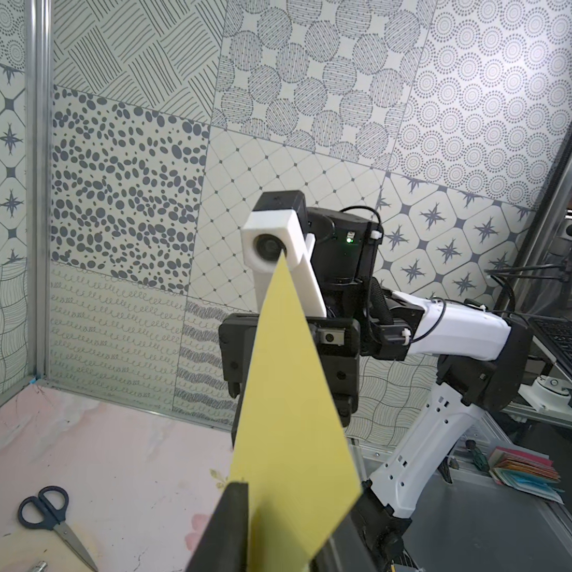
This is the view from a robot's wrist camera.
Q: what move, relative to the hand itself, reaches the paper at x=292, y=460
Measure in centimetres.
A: 0.3 right / 1.8 up / 0.3 back
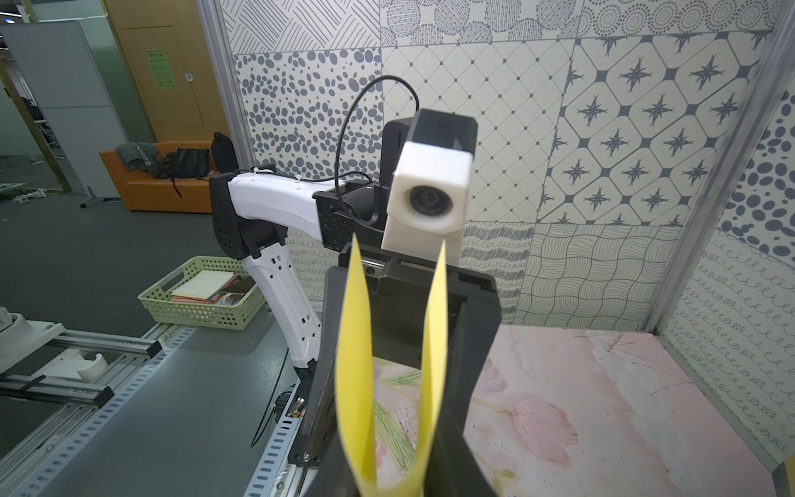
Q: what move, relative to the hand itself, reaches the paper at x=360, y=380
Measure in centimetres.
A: 1.0 left / 2.2 up / 1.0 back
